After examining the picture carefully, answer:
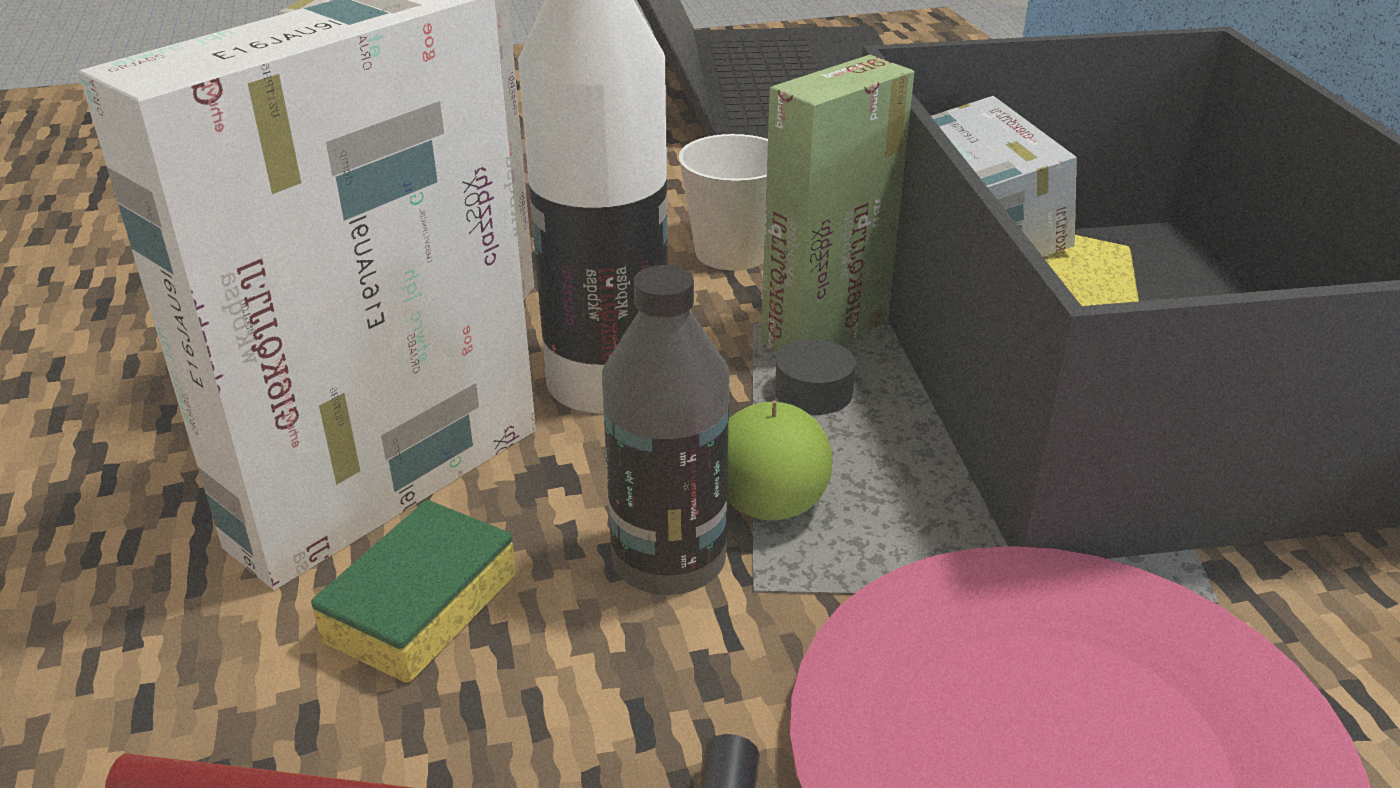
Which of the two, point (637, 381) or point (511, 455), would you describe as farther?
point (511, 455)

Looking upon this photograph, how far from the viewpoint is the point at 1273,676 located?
0.614 m

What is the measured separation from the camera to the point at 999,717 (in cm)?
60.6

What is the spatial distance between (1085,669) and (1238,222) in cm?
48.5

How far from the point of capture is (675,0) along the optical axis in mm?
1357

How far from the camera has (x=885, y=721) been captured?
1.970 feet

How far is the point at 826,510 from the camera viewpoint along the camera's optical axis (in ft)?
2.434

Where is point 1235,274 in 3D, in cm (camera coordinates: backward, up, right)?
(-97.0, 9.5, 42.8)

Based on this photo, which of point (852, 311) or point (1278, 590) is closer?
point (1278, 590)

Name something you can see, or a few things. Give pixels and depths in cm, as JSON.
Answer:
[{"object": "cup", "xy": [726, 201], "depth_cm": 94.4}, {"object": "box", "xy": [326, 261], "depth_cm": 62.7}]

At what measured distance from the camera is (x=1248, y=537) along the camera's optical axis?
715 millimetres

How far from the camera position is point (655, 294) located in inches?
23.40

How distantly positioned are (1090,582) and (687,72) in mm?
678

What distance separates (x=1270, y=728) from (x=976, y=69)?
0.546 meters

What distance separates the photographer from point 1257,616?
67.2 centimetres

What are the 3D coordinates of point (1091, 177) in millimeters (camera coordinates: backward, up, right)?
(-1012, 181, 327)

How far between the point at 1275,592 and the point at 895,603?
22.2 cm

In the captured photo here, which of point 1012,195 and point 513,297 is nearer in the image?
point 513,297
